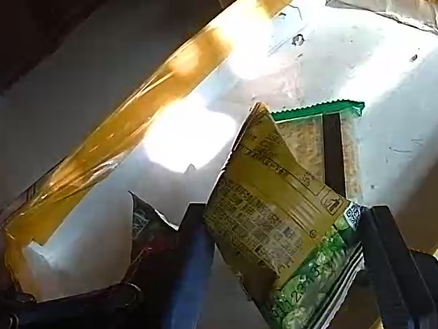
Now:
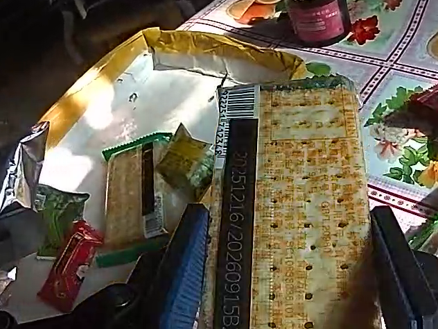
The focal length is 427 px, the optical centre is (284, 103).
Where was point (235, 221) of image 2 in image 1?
moved
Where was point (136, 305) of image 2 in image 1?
on the gripper
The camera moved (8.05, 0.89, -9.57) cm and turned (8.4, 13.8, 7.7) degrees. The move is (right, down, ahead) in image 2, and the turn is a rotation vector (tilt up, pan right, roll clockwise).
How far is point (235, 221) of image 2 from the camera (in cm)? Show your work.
Match in image 1: it moved, so can't triangulate
Depth by eye ≈ 11.4 cm
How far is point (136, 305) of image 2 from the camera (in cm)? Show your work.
Match in image 1: it moves with the camera, so can't triangulate
Depth by eye ≈ 7.6 cm
